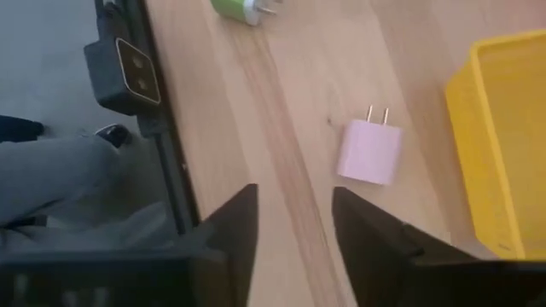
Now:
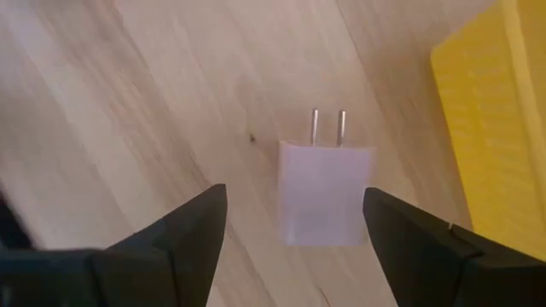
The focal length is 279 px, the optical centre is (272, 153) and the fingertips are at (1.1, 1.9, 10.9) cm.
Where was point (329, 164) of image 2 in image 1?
[376, 132]
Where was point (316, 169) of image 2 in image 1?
[367, 135]
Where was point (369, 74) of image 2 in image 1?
[405, 93]
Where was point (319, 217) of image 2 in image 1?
[365, 165]
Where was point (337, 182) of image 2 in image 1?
[379, 144]
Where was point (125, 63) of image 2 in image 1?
[266, 69]
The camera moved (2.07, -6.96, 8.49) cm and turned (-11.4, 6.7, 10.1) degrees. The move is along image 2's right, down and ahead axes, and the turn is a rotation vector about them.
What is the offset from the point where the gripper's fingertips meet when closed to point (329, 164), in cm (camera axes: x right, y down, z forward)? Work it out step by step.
Same point in image 1: (376, 132)
Lens distortion: small
Corrected for the turn = (376, 132) rotated by (11.4, -6.7, -10.1) degrees = (334, 61)
Disparity in y = 61 - 164 = -103 px
Pixels from centre = 61 - 153 = -92 px
Depth = (focal length · move down - pixels from centre · move ahead) / disparity = (279 · (-6.96) - (-92) · 8.49) / (-103) = (-1941.84 - (-781.08)) / (-103) = -1160.76 / (-103) = 11.3 cm
Right of the camera = (x - centre x) · depth / focal length = (329 - 272) · 11.3 / 279 = 2.3 cm
Down from the camera = (y - centre y) · depth / focal length = (164 - 153) · 11.3 / 279 = 0.4 cm
Offset = (right, down, depth) - fingertips = (2.3, 0.4, 11.3) - (1.1, 1.9, 10.9) = (1.2, -1.5, 0.4) cm
Would the fingertips close on that exact spot? maybe
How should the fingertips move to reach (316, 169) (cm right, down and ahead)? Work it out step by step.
Same point in image 1: (367, 135)
Lens distortion: small
Corrected for the turn = (367, 135) rotated by (11.4, -6.7, -10.1) degrees = (325, 66)
Disparity in y = 66 - 169 = -103 px
Pixels from centre = 66 - 153 = -87 px
Depth = (focal length · move down - pixels from centre · move ahead) / disparity = (279 · (-6.96) - (-87) · 8.49) / (-103) = (-1941.84 - (-738.63)) / (-103) = -1203.21 / (-103) = 11.7 cm
Right of the camera = (x - centre x) · depth / focal length = (316 - 272) · 11.7 / 279 = 1.8 cm
Down from the camera = (y - centre y) · depth / focal length = (169 - 153) · 11.7 / 279 = 0.7 cm
Offset = (right, down, depth) - fingertips = (1.8, 0.7, 11.7) - (1.1, 1.9, 10.9) = (0.7, -1.2, 0.8) cm
Would the fingertips close on that exact spot? maybe
